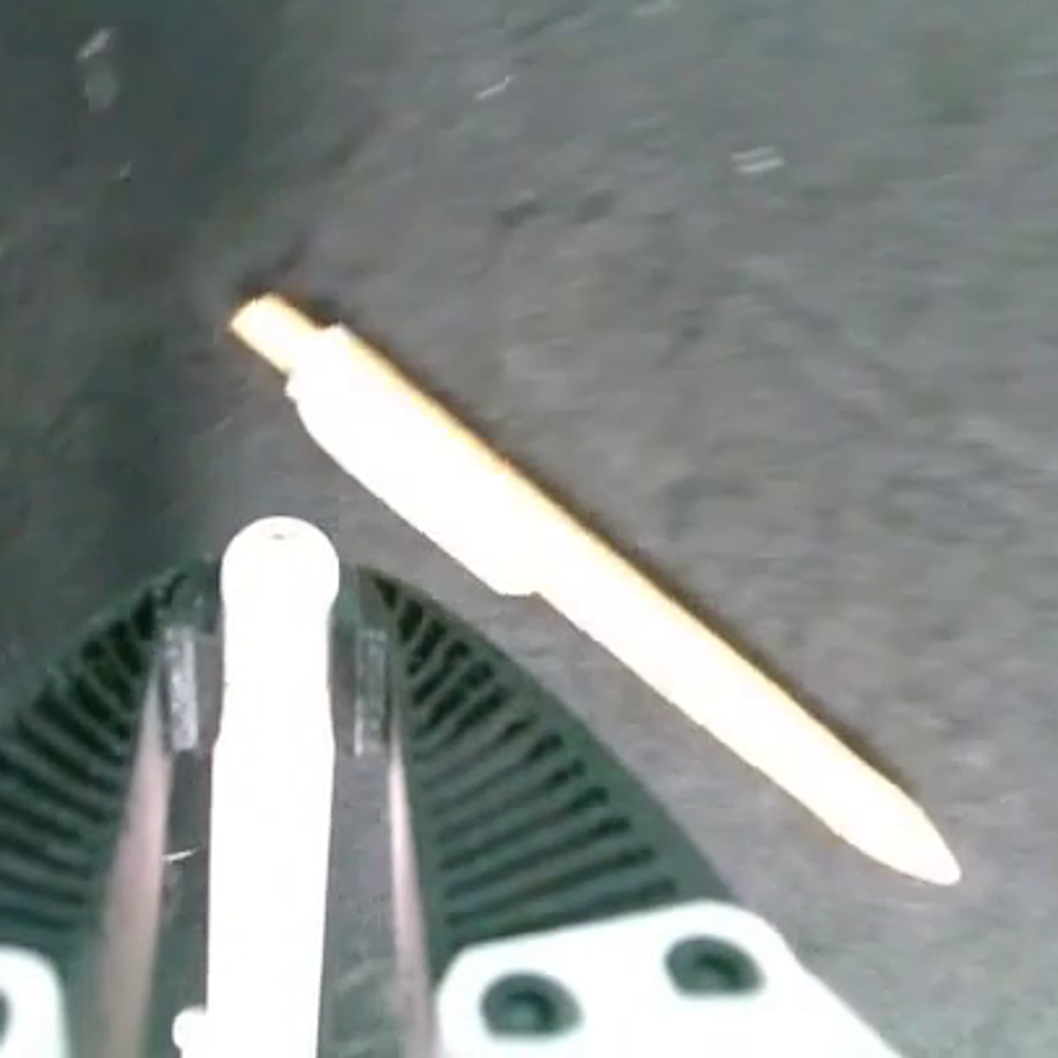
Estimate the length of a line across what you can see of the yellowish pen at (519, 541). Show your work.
Real size ≈ 15.0 cm
Endpoints: (238, 308), (929, 882)
Apparent size = sqrt((929 - 238)^2 + (882 - 308)^2) = 898 px
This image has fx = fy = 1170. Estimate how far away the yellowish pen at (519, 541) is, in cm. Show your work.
Depth = focal length * real size / apparent size = 1170 * 15.0 / 898 = 19.5 cm
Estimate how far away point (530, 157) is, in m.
0.175
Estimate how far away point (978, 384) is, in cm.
18.1
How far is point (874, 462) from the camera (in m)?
0.184
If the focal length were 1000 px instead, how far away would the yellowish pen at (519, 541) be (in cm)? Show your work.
Depth = focal length * real size / apparent size = 1000 * 15.0 / 898 = 16.7 cm
